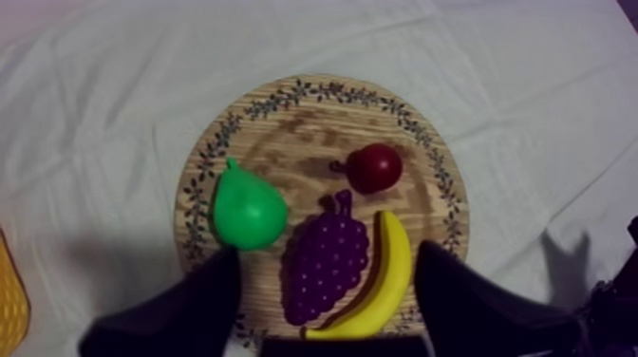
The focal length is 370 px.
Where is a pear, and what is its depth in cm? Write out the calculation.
Position in the image: (247, 209)
Edge pixels: (216, 192), (278, 237)
Apparent size = √((278 - 216)² + (237 - 192)²) = 77 px
Physical size ≈ 7.1 cm
Depth = focal length × physical size / apparent size = 370 × 7.1 / 77 = 34.1 cm
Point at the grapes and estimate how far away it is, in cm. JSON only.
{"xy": [327, 267], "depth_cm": 32.9}
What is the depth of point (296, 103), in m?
0.402
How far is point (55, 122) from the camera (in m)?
0.348
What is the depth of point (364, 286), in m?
0.365
